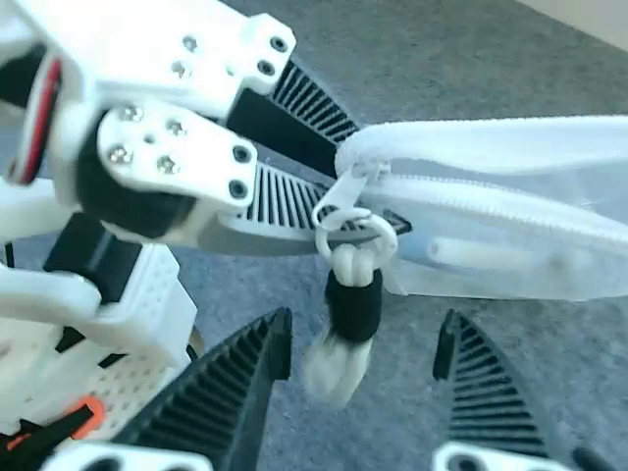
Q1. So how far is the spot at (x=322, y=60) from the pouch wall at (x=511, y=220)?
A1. about 402mm

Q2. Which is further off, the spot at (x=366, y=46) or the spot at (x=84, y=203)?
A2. the spot at (x=366, y=46)

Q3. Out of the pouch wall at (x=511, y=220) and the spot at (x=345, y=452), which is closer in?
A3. the pouch wall at (x=511, y=220)

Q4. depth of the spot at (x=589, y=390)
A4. about 268mm

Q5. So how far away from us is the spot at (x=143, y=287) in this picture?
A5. about 209mm

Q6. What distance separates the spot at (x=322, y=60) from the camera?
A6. about 468mm

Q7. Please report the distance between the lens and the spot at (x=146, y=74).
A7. about 89mm

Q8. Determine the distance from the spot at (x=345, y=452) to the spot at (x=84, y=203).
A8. about 216mm

